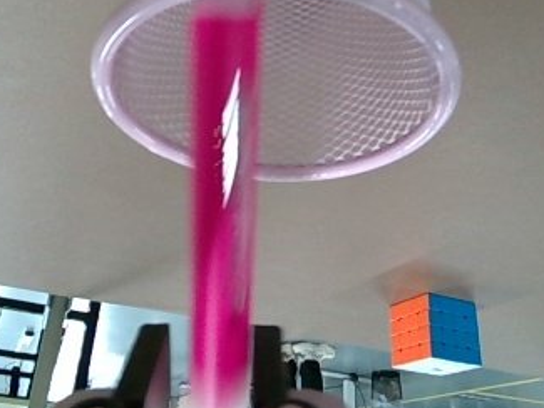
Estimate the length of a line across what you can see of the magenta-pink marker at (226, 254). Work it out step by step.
Real span ≈ 1.3 cm
Edges: (193, 254), (254, 254)
Span in pixels = 254 - 193 = 61 px
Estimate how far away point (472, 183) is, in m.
0.395
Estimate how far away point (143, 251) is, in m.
0.538
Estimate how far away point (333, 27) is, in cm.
20.2
